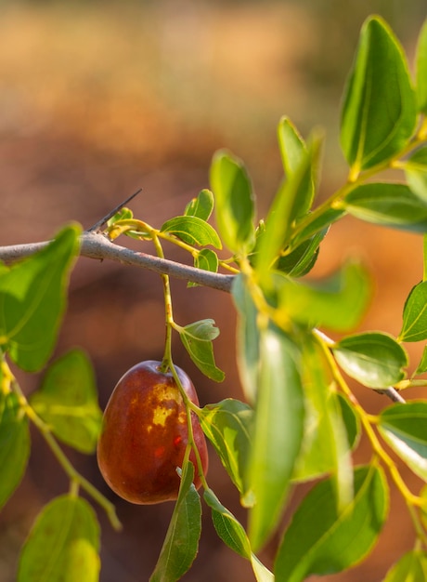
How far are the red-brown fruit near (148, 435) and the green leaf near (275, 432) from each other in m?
approximately 0.084 meters
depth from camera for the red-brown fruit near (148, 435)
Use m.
approximately 0.252 meters
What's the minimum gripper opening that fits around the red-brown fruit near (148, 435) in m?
approximately 0.023 meters
